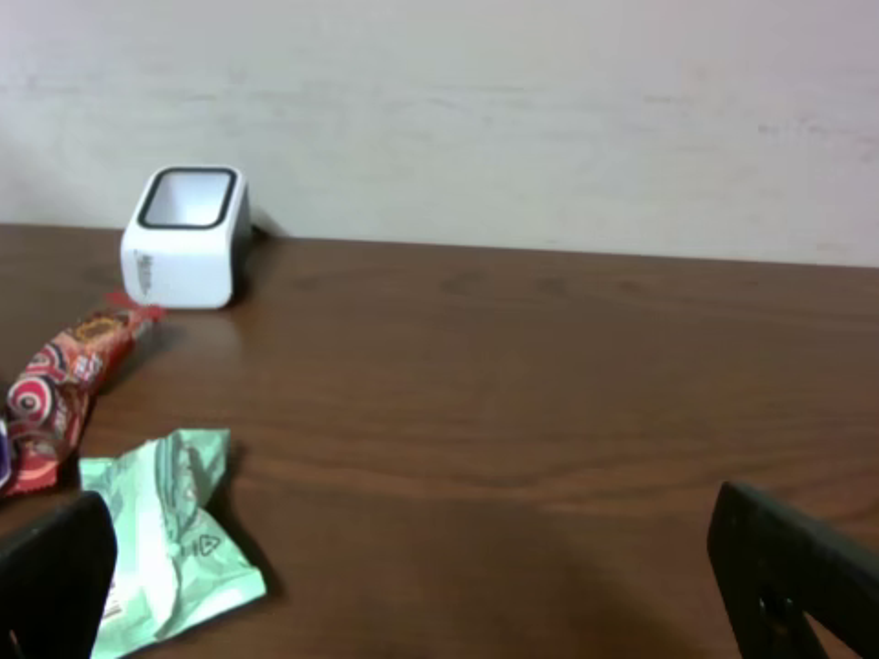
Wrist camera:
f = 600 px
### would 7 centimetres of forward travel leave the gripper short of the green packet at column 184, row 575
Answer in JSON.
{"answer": true}

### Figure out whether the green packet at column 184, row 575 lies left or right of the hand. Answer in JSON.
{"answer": "left"}

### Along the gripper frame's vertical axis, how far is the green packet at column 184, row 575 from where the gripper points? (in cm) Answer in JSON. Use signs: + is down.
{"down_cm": 11.8}

